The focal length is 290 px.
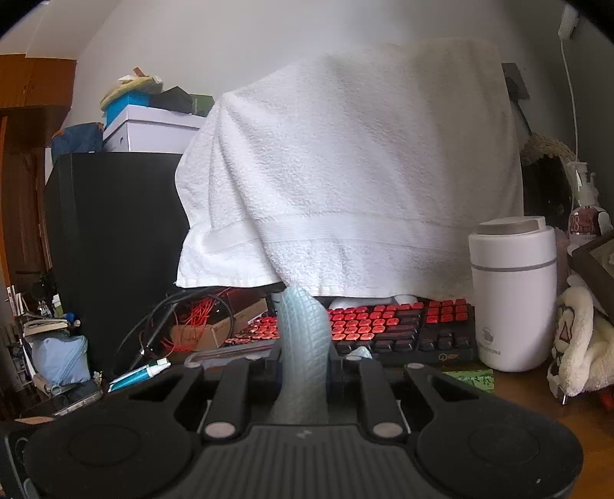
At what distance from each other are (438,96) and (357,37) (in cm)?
32.1

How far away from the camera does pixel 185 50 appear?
678 mm

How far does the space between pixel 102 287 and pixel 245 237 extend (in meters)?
0.27

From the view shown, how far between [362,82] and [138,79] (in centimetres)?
50.1

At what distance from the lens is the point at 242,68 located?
610 millimetres

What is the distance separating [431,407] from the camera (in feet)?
0.21

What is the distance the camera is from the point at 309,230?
430 mm

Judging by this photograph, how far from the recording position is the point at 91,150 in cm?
39.4

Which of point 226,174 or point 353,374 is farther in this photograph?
point 226,174

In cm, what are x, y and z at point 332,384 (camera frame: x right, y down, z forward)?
(0.9, 3.6, 9.4)

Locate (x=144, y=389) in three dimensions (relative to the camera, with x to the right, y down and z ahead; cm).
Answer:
(-4.6, 3.2, 6.8)

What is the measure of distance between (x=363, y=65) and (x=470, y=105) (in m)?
0.17

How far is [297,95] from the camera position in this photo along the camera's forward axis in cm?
39.7

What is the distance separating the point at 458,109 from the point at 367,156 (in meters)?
0.16

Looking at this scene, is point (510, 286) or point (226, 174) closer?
point (510, 286)

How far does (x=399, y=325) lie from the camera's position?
331mm

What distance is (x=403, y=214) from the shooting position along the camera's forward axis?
15.65 inches

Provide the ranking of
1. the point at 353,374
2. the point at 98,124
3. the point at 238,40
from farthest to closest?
the point at 238,40, the point at 98,124, the point at 353,374

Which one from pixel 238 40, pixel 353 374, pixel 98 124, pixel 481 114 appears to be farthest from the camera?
pixel 238 40

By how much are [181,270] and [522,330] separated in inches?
19.66

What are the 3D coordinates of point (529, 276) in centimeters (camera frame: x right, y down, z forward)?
(18.5, -0.2, 18.2)

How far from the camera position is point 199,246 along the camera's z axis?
1.635 ft

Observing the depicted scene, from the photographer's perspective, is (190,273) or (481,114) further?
(190,273)
